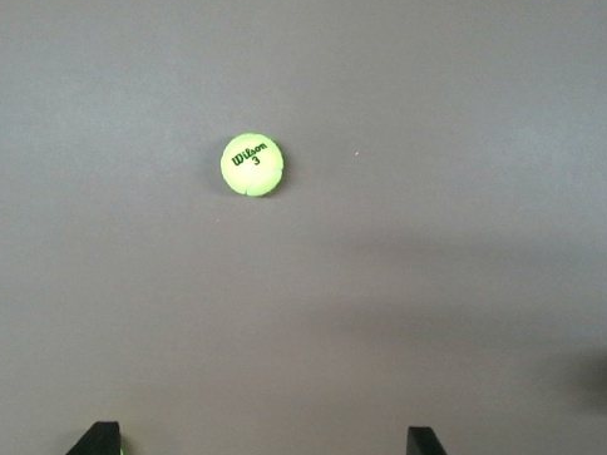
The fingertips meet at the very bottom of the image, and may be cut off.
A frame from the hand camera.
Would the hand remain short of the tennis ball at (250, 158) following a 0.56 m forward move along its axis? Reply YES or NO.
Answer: NO
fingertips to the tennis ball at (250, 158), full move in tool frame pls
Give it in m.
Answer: 0.038 m left, 0.149 m up, 0.364 m forward
